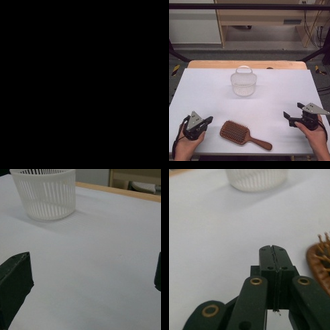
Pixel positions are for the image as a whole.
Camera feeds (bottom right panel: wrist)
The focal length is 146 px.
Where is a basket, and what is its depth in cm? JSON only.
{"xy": [257, 179], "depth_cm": 25.7}
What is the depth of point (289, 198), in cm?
25.2
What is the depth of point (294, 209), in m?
0.231
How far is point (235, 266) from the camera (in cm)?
17.0
